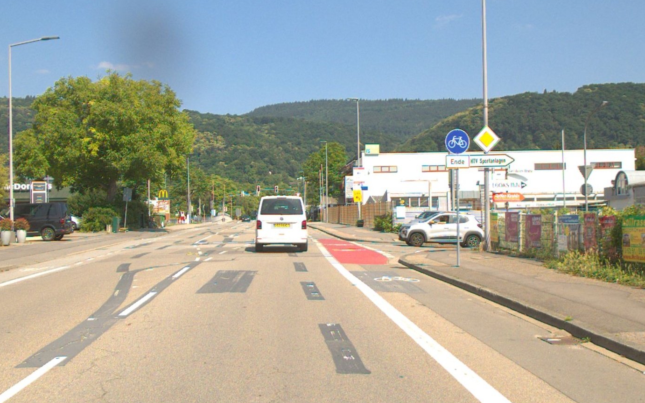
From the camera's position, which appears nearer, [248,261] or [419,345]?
[419,345]

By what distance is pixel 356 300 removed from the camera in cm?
1301

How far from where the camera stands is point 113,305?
491 inches

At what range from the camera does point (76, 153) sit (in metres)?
53.4

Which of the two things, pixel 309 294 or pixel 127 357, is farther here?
pixel 309 294

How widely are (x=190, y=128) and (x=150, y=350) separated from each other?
53.8 meters

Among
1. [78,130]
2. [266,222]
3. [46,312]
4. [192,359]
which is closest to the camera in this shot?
[192,359]

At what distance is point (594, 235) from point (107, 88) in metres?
44.2

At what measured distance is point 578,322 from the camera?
9857 millimetres

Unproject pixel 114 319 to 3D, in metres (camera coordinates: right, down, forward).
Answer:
(-2.99, 1.61, 10.73)

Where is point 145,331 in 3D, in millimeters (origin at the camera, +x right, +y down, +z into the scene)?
(-2274, 1601, 9620)

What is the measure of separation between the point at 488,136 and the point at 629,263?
30.2ft

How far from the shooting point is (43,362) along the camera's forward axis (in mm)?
7711

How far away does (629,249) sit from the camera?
14887mm

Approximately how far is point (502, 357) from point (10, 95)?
33.4m

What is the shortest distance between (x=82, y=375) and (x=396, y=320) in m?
4.94

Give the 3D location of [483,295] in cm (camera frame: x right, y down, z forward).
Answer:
(294, 163, 1391)

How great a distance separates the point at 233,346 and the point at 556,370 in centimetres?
345

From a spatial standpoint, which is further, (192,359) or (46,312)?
(46,312)

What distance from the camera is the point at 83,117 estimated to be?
5991 cm

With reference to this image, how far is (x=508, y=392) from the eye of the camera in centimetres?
660

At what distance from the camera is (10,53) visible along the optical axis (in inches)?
1426

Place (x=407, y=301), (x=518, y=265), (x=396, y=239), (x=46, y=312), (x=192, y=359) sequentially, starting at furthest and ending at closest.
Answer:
(x=396, y=239), (x=518, y=265), (x=407, y=301), (x=46, y=312), (x=192, y=359)
